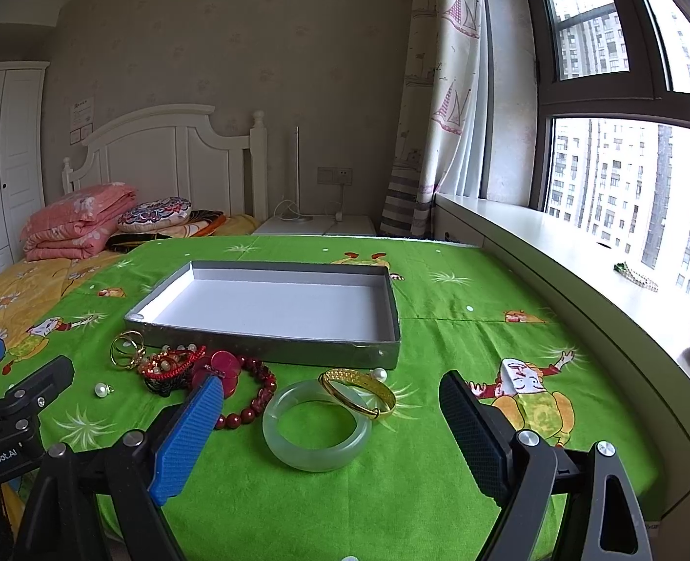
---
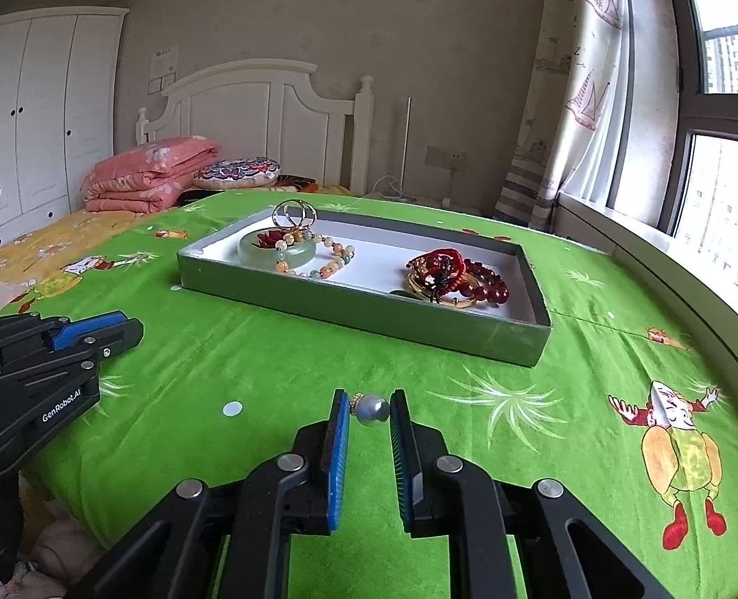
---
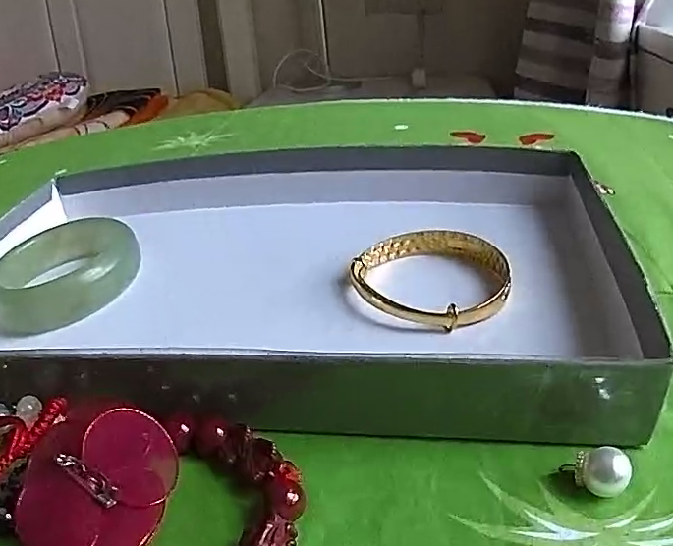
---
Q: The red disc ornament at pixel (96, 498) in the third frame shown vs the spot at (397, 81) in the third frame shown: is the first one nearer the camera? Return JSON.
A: {"value": true}
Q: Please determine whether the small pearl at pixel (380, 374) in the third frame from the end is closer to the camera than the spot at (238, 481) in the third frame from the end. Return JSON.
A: {"value": false}
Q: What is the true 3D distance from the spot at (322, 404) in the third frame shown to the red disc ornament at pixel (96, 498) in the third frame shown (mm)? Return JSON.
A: {"value_mm": 68}
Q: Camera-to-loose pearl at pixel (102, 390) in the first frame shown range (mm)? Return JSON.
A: {"value_mm": 198}
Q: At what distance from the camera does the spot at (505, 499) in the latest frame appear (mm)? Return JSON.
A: {"value_mm": 149}
